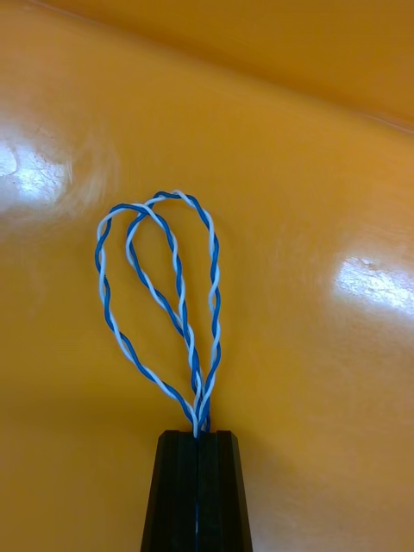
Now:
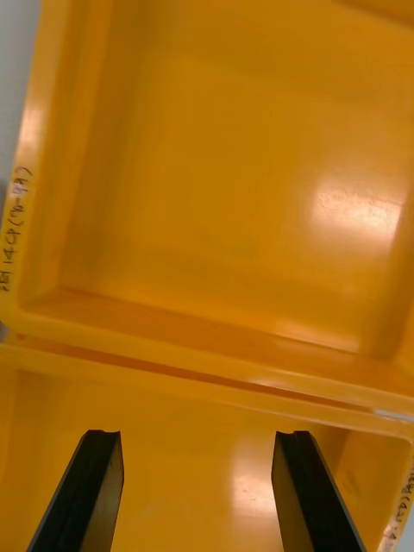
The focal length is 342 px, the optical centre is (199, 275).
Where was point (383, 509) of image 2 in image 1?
out of view
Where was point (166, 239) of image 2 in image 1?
out of view
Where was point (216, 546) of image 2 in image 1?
out of view
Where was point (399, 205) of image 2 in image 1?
out of view
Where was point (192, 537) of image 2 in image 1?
out of view
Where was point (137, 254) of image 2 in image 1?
out of view
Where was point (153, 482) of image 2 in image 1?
out of view
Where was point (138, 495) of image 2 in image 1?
out of view
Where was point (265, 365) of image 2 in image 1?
out of view
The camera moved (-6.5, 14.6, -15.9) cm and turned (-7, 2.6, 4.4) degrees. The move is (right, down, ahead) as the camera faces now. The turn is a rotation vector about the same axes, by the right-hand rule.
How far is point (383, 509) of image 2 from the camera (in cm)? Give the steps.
In image 1: out of view, so can't triangulate
Estimated depth ≈ 28.6 cm
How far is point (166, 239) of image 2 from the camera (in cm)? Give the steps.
In image 1: out of view, so can't triangulate
Estimated depth ≈ 27.6 cm
